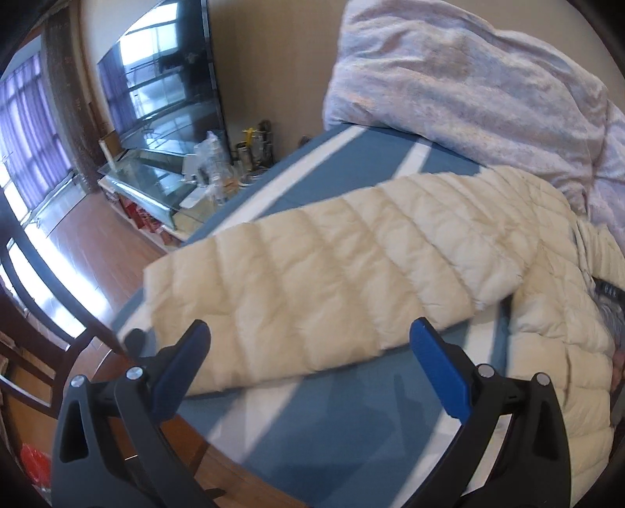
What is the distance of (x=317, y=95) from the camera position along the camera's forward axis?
611 millimetres

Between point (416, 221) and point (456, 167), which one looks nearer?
point (416, 221)

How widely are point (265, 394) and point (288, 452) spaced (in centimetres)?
4.5

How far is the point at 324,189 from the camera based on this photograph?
0.284 meters

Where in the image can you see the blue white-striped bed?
[351,421]

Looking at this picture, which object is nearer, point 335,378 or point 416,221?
point 335,378

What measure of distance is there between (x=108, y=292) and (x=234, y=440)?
5.060 ft

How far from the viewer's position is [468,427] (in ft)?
0.136

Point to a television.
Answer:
[164, 78]

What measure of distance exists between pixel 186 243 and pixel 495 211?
1.134ft

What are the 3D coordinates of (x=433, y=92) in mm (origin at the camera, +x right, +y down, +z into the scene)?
(223, -299, 322)

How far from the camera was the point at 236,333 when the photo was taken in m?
0.156

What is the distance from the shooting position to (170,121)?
77.2cm

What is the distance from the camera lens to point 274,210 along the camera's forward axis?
0.861ft

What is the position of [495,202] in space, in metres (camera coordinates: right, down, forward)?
(0.227, -0.065, 0.227)

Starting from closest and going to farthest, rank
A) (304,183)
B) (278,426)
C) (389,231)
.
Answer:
(278,426) < (389,231) < (304,183)

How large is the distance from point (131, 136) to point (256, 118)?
1081mm

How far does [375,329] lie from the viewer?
0.158 meters

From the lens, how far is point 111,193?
1.217m
